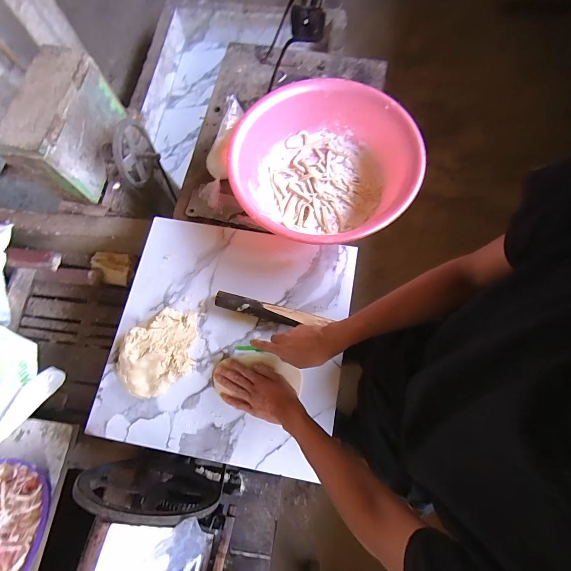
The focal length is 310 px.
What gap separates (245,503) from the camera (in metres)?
0.766

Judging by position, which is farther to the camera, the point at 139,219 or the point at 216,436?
the point at 139,219

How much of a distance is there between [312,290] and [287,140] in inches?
16.28

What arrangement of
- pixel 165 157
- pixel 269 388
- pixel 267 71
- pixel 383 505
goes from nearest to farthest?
pixel 383 505 → pixel 269 388 → pixel 267 71 → pixel 165 157

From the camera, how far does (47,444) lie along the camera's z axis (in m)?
0.823

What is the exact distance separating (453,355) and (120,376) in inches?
24.33

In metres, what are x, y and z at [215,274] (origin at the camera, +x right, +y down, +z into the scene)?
(-0.159, -0.026, 0.709)

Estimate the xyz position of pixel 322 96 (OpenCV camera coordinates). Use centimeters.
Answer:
(9.0, -46.0, 75.4)

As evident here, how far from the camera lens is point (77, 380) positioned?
3.436 ft

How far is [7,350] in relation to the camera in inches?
33.23

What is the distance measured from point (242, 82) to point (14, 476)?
119.1 centimetres

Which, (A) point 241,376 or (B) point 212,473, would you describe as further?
(B) point 212,473

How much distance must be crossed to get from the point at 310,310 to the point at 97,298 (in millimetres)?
858

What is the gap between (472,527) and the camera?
231 millimetres

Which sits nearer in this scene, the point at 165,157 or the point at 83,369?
the point at 83,369

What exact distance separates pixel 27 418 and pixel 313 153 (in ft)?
3.380

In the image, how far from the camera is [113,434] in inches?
24.85

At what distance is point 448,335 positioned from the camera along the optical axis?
1.230ft

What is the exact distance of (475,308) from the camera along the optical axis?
350 mm

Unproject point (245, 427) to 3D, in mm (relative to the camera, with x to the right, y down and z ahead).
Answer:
(-79, 285, 616)

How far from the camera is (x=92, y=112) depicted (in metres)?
0.934

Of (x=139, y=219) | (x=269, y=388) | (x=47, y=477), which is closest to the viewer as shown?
(x=269, y=388)

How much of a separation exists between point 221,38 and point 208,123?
1.751 m
